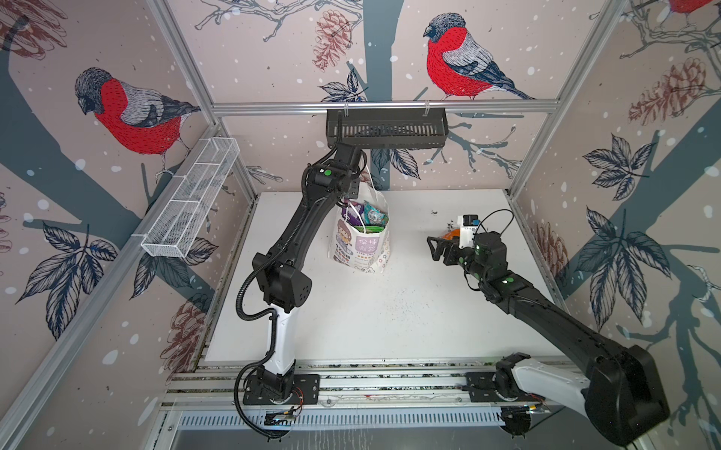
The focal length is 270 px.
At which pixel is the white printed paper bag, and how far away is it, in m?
(367, 252), 0.845 m
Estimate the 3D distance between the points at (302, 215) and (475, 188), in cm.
94.8
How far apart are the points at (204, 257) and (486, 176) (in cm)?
116.1
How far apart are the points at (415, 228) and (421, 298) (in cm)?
28.8
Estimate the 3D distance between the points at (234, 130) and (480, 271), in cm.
95.8
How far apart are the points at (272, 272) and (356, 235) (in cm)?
27.7
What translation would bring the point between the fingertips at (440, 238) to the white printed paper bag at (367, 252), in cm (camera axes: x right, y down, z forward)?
-22.1, 4.6, 1.4
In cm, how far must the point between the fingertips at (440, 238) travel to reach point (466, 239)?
11.1
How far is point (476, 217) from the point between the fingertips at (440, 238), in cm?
14.3
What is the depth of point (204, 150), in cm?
86.9
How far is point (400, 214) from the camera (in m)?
1.166
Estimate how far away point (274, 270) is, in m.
0.578
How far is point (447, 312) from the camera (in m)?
0.891
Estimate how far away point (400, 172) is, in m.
1.200
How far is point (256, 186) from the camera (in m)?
1.239
